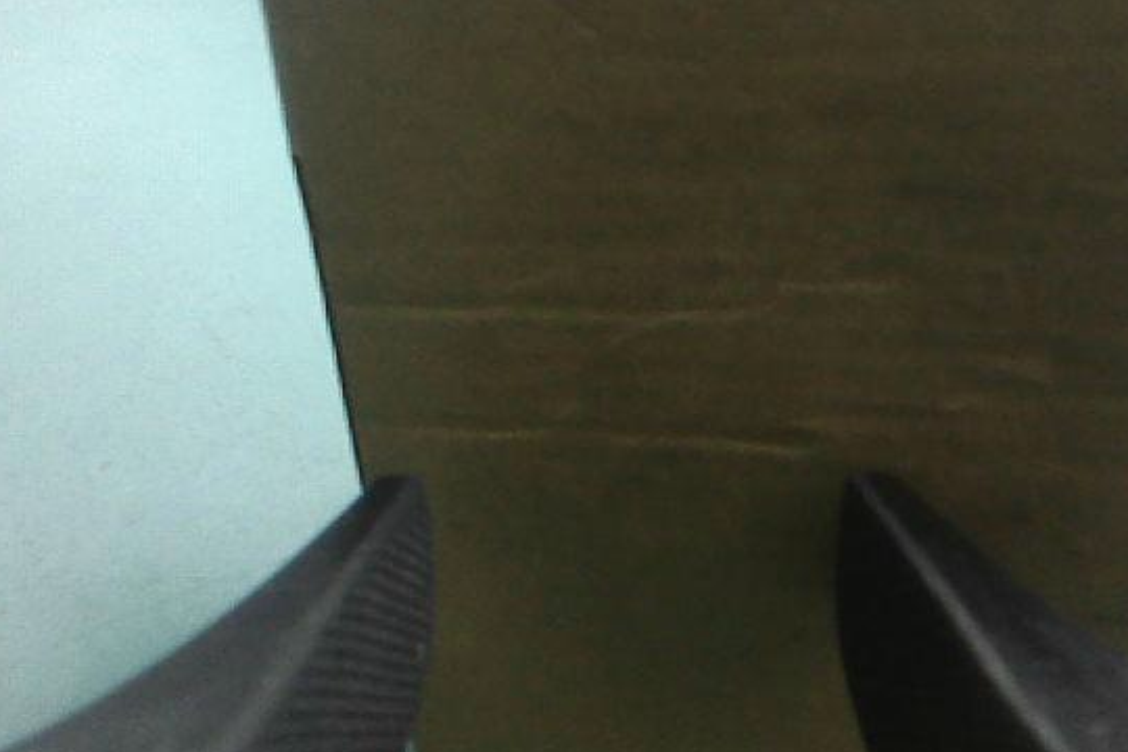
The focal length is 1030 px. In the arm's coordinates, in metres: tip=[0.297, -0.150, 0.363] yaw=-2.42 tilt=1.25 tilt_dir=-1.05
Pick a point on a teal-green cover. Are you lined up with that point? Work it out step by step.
Teal-green cover: pixel (124, 351)
Going straight down, the gripper lands at: (481, 710)
Gap right in the image ≈ -0.075 m
Gap up in the image ≈ 0.248 m
Image right, in the arm's axes = (cos(yaw), sin(yaw)) = (cos(-2.42), sin(-2.42)) = (-0.751, -0.661)
Image up, in the arm's axes = (-sin(yaw), cos(yaw)) = (0.661, -0.751)
Move = gap right · image right + gap up · image up = -0.075 · (-0.751, -0.661) + 0.248 · (0.661, -0.751) = (0.220, -0.137) m
Target = tip + move = (0.297, -0.150) + (0.220, -0.137) = (0.517, -0.287) m
Length of the move = √(0.220² + (-0.137)²) = 0.259 m
Lined up (within 0.02 m)? 0.259 ≥ 0.02, so no
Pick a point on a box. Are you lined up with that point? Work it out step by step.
Box: pixel (769, 145)
Going straight down, the gripper lands at: (481, 710)
Gap right in the image ≈ -0.009 m (as if seen from straight overhead; perspective puts the point's pixel right of the landing spot)
Gap up in the image ≈ 0.025 m
Image right, in the arm's axes = (cos(yaw), sin(yaw)) = (cos(-2.42), sin(-2.42)) = (-0.751, -0.661)
Image up, in the arm's axes = (-sin(yaw), cos(yaw)) = (0.661, -0.751)
Move = gap right · image right + gap up · image up = -0.009 · (-0.751, -0.661) + 0.025 · (0.661, -0.751) = (0.023, -0.013) m
Target = tip + move = (0.297, -0.150) + (0.023, -0.013) = (0.320, -0.163) m
Length of the move = √(0.023² + (-0.013)²) = 0.026 m
Lined up (within 0.02 m)? 0.026 ≥ 0.02, so no
